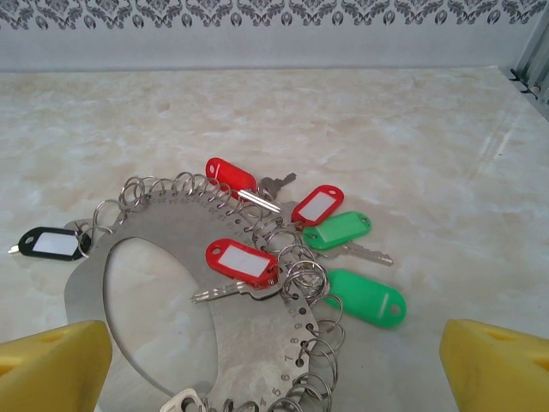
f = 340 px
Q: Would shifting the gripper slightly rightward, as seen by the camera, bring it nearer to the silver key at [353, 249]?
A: Yes.
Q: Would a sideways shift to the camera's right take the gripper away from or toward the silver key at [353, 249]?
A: Toward.
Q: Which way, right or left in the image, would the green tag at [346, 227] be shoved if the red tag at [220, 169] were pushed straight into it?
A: Right.
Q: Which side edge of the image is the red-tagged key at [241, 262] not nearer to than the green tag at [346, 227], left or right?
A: Right.
